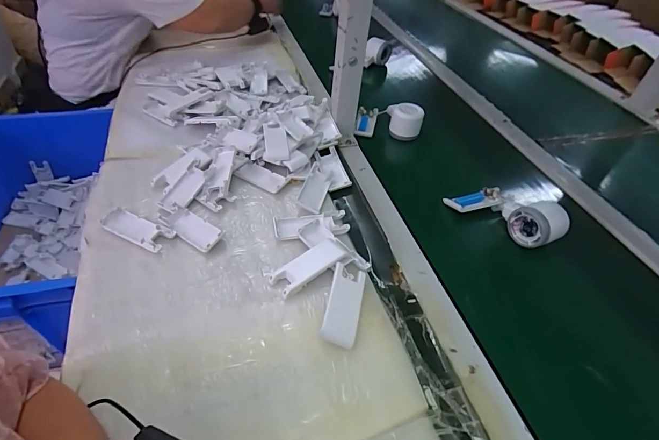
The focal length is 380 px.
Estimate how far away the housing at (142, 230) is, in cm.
52.1
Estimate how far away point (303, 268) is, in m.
0.463
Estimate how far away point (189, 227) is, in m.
0.522
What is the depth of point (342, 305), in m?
0.427
